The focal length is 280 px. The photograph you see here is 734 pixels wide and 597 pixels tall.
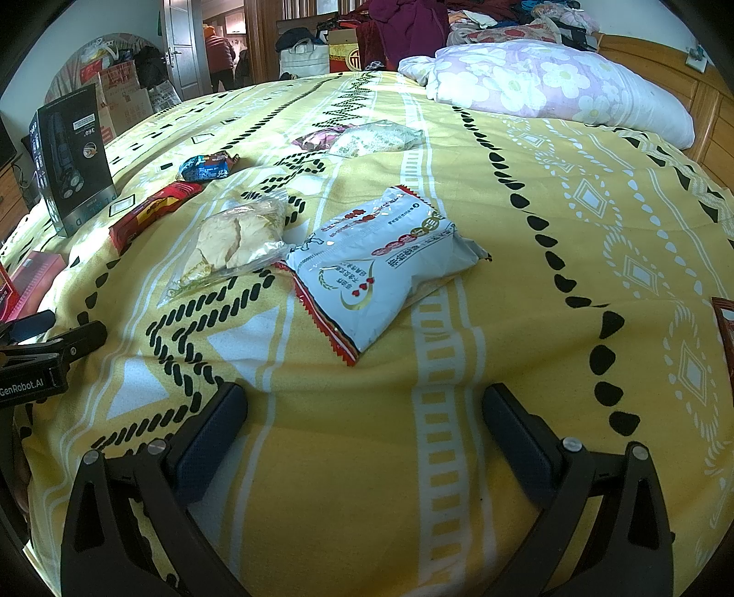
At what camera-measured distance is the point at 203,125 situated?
41.6 centimetres

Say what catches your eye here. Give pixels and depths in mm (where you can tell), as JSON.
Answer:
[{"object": "floral quilt", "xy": [551, 83]}, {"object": "white snack bag", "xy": [376, 267], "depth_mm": 133}, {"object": "pink pack", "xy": [317, 138], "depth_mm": 292}]

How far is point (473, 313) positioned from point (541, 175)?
9.17 inches

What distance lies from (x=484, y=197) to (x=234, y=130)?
38.4cm

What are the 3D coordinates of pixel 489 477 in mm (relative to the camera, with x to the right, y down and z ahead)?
(45, 62, 83)

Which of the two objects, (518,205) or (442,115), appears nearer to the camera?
(518,205)

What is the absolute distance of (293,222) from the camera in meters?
0.19

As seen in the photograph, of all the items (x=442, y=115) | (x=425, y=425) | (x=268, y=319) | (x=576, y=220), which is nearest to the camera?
(x=425, y=425)

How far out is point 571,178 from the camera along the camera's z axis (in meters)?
0.24

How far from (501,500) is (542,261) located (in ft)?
0.48

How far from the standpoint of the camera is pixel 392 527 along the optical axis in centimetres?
7.3

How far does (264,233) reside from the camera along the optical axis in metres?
0.16

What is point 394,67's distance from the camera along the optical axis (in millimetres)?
1104

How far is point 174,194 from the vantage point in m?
0.21

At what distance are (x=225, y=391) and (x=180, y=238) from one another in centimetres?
13.2

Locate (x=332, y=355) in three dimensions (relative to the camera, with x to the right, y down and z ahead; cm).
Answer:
(-1.4, 2.0, 11.7)

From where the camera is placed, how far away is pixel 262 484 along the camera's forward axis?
82 mm

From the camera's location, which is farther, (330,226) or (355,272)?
(330,226)
